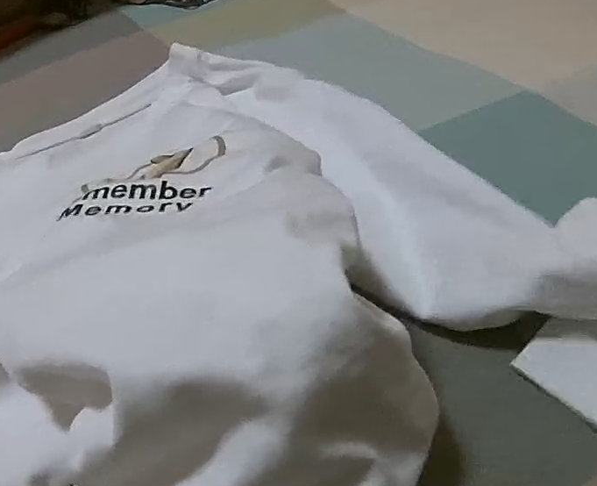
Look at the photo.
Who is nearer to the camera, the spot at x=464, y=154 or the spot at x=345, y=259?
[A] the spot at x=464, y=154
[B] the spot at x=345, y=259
B

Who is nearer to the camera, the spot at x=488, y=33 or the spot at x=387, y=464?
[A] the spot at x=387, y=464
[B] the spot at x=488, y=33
A

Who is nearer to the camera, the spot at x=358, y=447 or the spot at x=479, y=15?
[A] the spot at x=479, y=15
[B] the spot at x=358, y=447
B

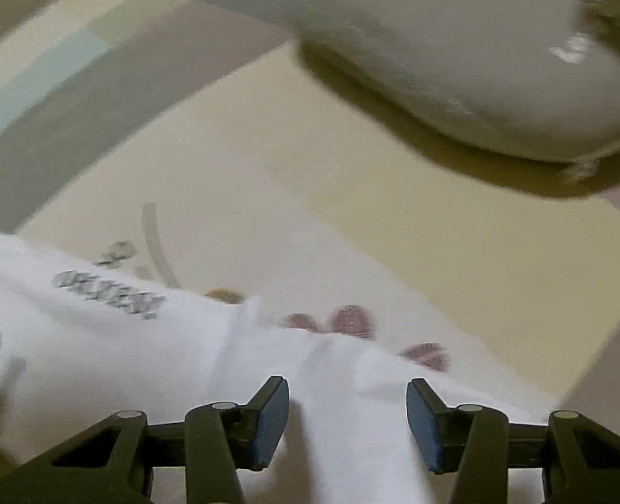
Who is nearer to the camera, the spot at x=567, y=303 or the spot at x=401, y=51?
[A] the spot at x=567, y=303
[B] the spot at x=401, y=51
A

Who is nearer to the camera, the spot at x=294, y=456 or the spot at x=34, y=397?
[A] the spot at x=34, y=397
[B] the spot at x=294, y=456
B

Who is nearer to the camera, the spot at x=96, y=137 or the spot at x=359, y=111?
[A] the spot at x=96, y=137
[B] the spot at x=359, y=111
B

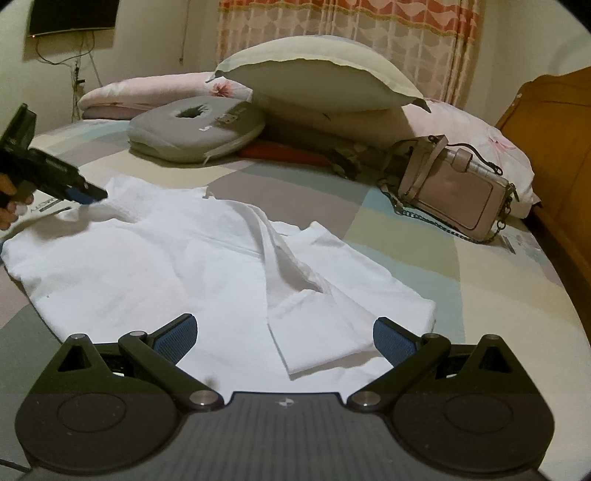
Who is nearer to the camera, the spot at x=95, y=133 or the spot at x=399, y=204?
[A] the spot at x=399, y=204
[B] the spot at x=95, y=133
A

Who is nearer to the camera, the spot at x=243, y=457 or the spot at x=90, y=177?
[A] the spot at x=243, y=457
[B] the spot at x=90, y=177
A

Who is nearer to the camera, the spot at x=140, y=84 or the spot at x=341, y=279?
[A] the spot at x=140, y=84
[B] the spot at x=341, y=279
B

